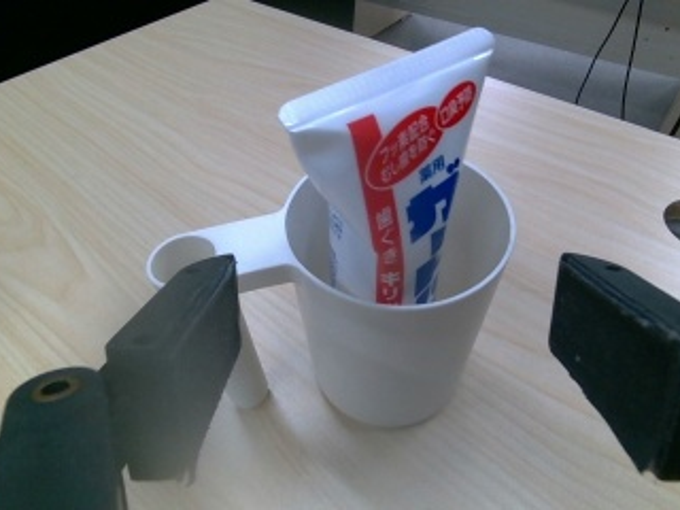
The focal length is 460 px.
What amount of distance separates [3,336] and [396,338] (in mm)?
222

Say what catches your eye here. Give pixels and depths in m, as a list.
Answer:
- toothpaste tube (398,181): 0.109 m
- white cup (398,319): 0.129 m

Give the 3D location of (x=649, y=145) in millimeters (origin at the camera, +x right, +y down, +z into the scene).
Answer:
(223, -79, 324)

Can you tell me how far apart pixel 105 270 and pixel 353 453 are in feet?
0.585

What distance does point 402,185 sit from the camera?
11.0cm

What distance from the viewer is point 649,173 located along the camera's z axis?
304 millimetres

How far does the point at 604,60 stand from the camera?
4.097ft

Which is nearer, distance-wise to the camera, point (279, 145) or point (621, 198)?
point (621, 198)

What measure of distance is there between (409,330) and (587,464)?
0.115 m

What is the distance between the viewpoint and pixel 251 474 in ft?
0.626

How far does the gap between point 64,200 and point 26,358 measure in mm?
123

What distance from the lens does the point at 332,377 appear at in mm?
181

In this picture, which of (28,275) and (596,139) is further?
(596,139)

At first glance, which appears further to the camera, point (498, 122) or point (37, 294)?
point (498, 122)

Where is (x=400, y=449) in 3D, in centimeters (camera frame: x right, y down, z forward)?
(2.6, 8.2, 19.3)

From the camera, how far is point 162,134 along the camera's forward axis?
1.192ft

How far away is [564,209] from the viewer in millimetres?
285

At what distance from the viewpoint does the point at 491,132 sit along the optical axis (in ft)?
1.130
